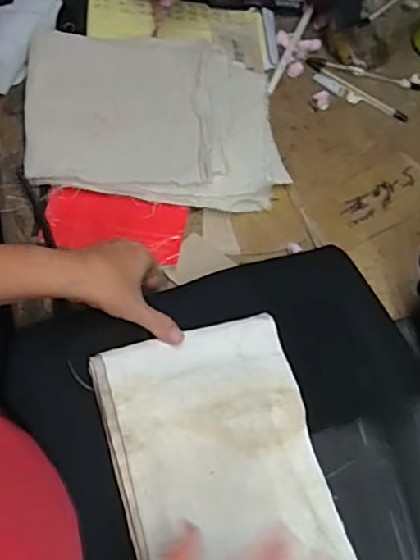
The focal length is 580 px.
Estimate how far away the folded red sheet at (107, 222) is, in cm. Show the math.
Endpoints: (45, 213), (183, 237)
Physical span ≈ 14.7 cm
Span in pixels = √((183 − 45)² + (237 − 213)²) = 140 px
Distance = focal length × physical span ÷ span in pixels = 580 × 14.7 ÷ 140 = 60.9 cm
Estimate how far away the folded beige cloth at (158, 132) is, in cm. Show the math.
Endpoints: (24, 147), (291, 178)
Physical span ≈ 29.8 cm
Span in pixels = √((291 − 24)² + (178 − 147)²) = 269 px
Distance = focal length × physical span ÷ span in pixels = 580 × 29.8 ÷ 269 = 64.3 cm
